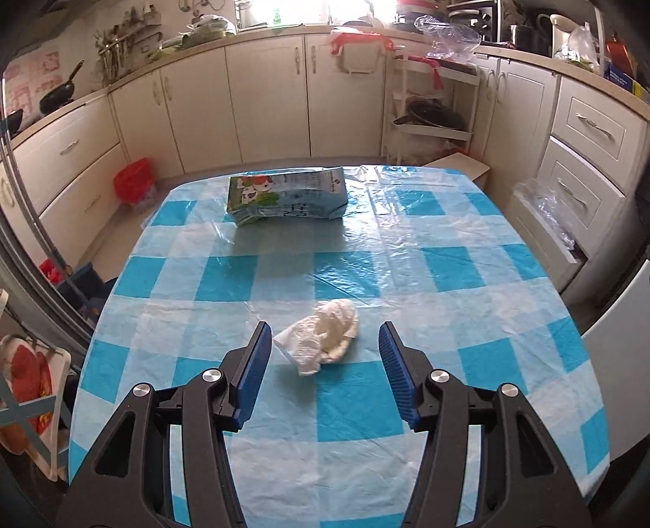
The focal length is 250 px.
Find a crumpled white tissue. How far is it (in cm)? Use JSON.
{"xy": [325, 334], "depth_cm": 16.8}
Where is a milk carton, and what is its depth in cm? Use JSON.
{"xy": [286, 196], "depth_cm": 24.0}
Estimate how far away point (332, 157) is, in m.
1.233
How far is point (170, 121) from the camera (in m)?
0.980
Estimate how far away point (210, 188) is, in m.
0.338
